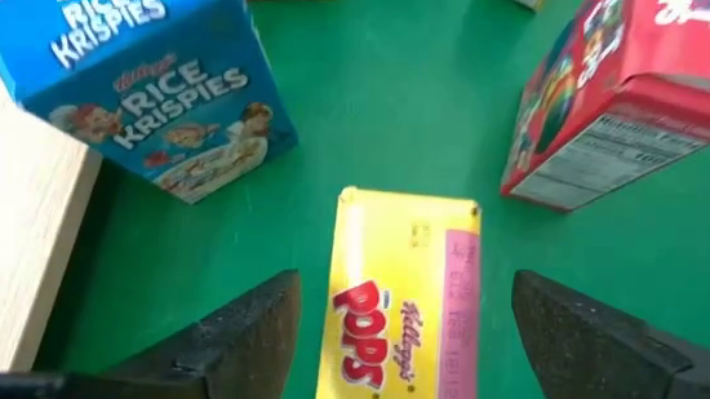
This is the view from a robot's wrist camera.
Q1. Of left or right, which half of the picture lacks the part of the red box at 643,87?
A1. Left

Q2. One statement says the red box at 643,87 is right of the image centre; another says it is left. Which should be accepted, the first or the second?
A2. The first

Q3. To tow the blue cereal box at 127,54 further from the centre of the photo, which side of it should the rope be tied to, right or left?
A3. Left

